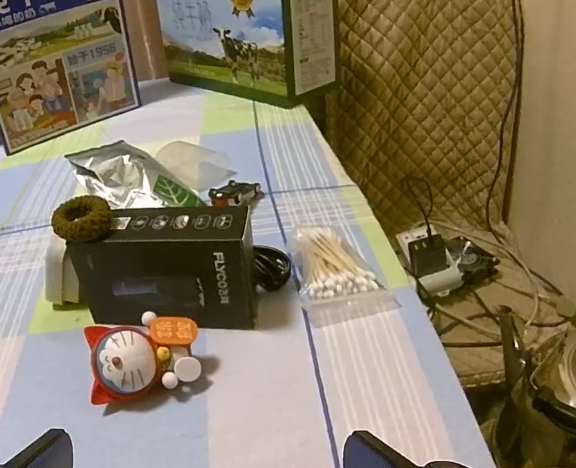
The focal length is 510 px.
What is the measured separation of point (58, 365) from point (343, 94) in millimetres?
700

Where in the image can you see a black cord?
[274, 268]

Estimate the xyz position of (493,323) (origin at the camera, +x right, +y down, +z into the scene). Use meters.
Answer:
(0.347, 0.138, 0.815)

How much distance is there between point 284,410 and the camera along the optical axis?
0.314 metres

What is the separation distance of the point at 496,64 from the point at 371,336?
761 millimetres

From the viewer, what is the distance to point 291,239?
0.472 metres

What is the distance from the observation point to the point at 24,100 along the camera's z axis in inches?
25.94

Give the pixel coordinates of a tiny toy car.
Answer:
(235,192)

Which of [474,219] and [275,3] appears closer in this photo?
[275,3]

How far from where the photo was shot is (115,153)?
545mm

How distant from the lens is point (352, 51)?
34.03 inches

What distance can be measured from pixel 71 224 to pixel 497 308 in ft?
1.711

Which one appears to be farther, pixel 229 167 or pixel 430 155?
pixel 430 155

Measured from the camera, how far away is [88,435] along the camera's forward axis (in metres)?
0.296

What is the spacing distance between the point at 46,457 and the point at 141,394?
0.225m

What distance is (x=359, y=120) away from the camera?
36.02 inches

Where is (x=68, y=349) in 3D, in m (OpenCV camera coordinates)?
(-0.166, 0.085, 0.362)

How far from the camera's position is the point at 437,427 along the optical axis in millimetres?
298
